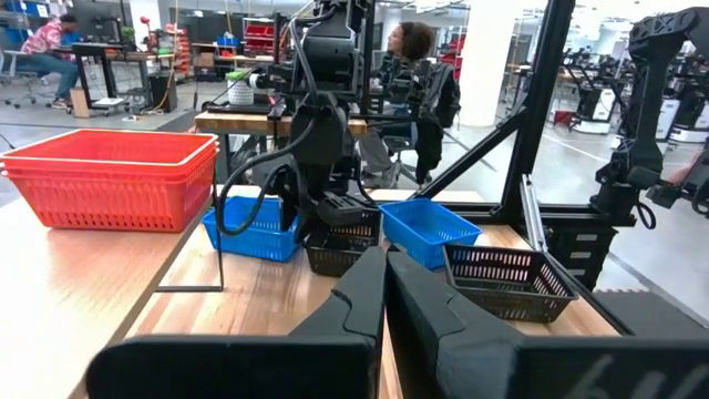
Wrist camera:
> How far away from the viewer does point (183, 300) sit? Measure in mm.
Around 468 mm
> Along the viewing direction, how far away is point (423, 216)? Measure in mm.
Around 697 mm
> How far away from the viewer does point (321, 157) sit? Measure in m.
Around 0.426 m
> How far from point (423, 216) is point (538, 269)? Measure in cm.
Around 23.0 cm
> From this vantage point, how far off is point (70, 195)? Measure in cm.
Around 31.8 cm
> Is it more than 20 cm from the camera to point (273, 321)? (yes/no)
Yes
